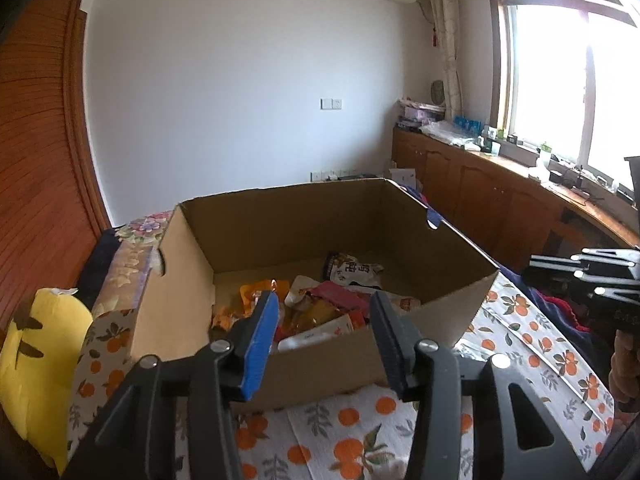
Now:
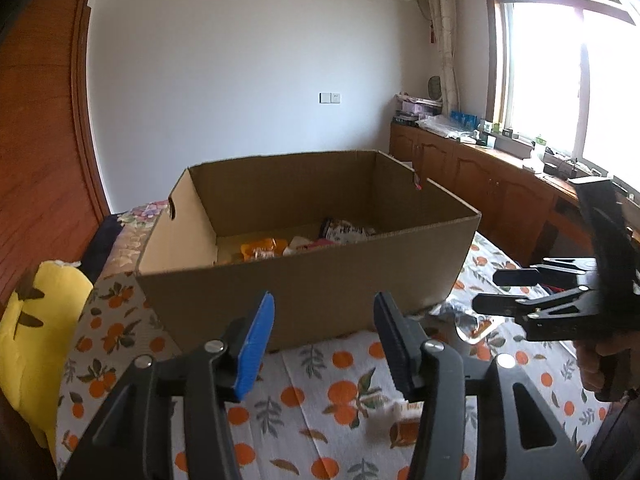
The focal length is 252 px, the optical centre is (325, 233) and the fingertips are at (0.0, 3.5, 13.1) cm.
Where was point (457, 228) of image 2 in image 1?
[475, 288]
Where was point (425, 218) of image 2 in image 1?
[438, 263]
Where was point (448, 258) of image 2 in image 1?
[462, 312]
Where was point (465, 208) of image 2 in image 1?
[483, 259]
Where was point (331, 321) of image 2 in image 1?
[337, 375]
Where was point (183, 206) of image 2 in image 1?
[175, 250]
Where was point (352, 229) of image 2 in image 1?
[358, 267]
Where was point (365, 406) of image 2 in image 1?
[371, 463]
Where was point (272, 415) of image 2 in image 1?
[279, 472]
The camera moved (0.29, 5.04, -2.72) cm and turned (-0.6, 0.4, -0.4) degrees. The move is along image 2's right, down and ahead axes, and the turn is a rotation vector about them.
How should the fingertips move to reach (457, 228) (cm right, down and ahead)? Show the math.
Same point in image 1: (475, 288)
Lens distortion: too large to triangulate
Depth ≈ 20.9 cm
Right of the camera ≈ 12.2 cm
Down from the camera ≈ -0.5 cm
Offset = (right, down, depth) − fingertips = (12.2, -0.5, 20.9) − (0.0, 3.5, 13.1) = (12.2, -4.0, 7.8) cm
If I closed now, would that point be between the fingertips? no
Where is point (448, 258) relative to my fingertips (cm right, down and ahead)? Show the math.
Same point in image 1: (462, 312)
Lens distortion: too large to triangulate
Depth ≈ 22.9 cm
Right of the camera ≈ 12.2 cm
Down from the camera ≈ 2.4 cm
Offset = (right, down, depth) − fingertips = (12.2, 2.4, 22.9) − (0.0, 3.5, 13.1) = (12.2, -1.1, 9.8) cm
If I closed now, would that point be between the fingertips? no
